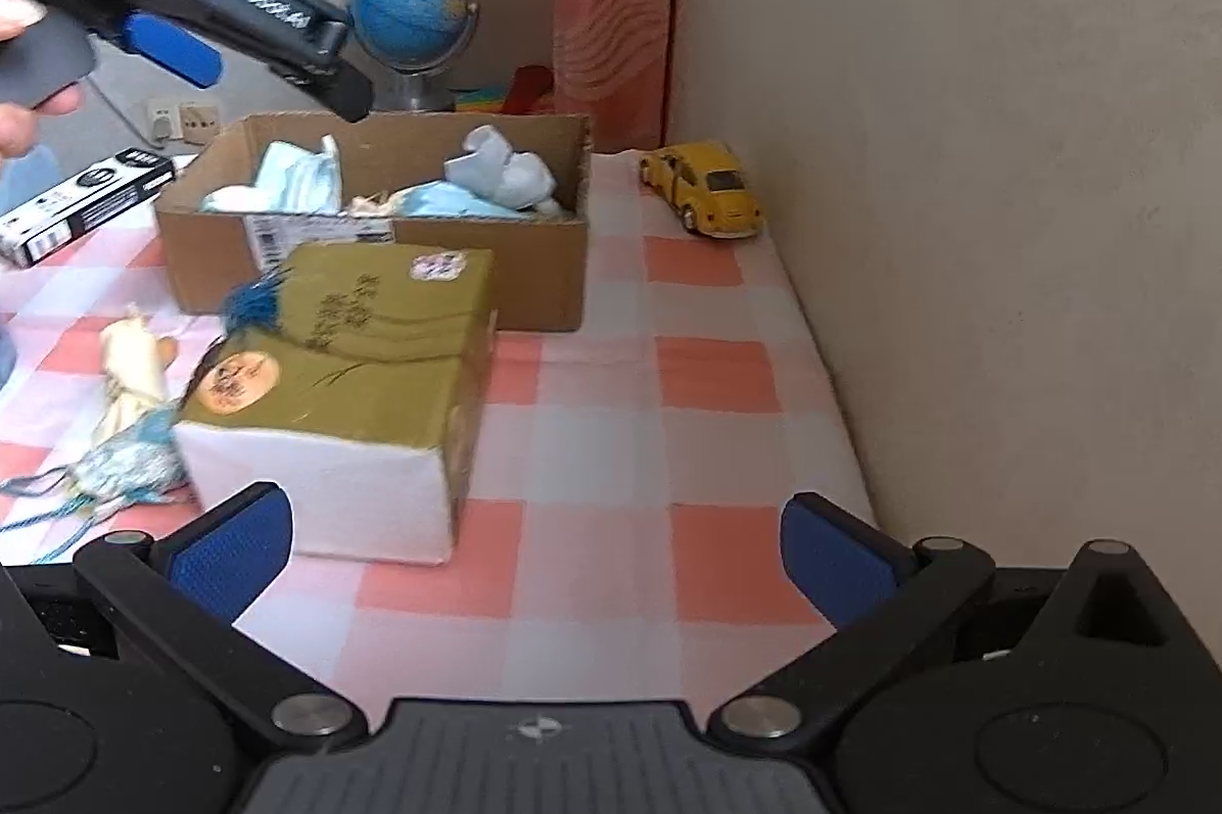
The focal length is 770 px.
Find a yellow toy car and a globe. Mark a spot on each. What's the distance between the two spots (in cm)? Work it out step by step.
Yellow toy car: at (698, 178), depth: about 46.9 cm
Globe: at (414, 16), depth: about 109.9 cm
Difference across the image: about 47.5 cm
Depth difference = 109.9 - 46.9 = 63.0 cm
Straight-line distance = sqrt(difference across the image^2 + depth difference^2) = sqrt(47.5^2 + 63.0^2) = 78.9 cm
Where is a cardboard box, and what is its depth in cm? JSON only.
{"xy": [216, 251], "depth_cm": 36.9}
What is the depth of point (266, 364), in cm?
26.1
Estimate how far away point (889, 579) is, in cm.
8.9
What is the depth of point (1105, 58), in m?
0.149
